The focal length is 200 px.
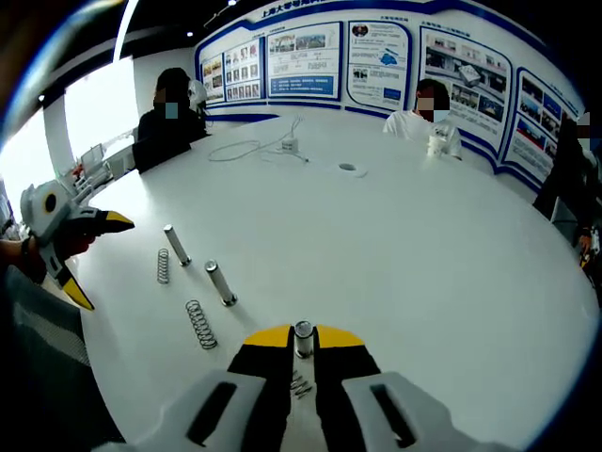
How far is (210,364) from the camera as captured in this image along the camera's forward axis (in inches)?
5.19

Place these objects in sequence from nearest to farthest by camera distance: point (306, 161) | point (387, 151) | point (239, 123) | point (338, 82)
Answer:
point (306, 161) → point (387, 151) → point (338, 82) → point (239, 123)

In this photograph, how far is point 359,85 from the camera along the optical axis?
5.316 feet

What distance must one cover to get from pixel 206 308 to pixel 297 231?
0.152 metres

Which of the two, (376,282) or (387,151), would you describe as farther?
(387,151)

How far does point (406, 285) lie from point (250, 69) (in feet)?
11.284

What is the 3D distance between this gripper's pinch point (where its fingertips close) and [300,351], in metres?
0.037

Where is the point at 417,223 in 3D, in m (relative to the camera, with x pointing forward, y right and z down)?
(0.284, 0.182, -0.014)

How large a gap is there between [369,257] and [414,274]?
61 millimetres

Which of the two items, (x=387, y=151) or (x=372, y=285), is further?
(x=387, y=151)

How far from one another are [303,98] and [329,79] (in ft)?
1.540

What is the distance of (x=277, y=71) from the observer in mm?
2038

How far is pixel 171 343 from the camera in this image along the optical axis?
140 millimetres

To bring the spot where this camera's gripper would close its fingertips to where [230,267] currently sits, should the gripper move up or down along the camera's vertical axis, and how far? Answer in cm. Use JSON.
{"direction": "up", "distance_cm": 2.0}

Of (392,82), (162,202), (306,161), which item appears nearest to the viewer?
(162,202)

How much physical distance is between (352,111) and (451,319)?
2288mm

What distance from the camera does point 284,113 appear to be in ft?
8.002

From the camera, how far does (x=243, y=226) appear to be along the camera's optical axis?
0.274 meters

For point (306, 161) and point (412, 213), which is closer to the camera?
point (412, 213)

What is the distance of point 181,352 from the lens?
0.135 metres

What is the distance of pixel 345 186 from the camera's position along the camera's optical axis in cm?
36.4

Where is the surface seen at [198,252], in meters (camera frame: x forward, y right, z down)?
(0.232, -0.140, 0.027)

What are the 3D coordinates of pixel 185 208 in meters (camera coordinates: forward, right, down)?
(0.311, -0.215, -0.043)

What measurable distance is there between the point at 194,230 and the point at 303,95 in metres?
2.529

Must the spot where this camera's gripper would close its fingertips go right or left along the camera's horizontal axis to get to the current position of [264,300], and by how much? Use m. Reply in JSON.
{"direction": "left", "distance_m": 0.044}

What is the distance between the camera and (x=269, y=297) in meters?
0.190

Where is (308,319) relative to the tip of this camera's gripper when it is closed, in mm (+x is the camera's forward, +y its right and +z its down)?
(47, -1, 20)
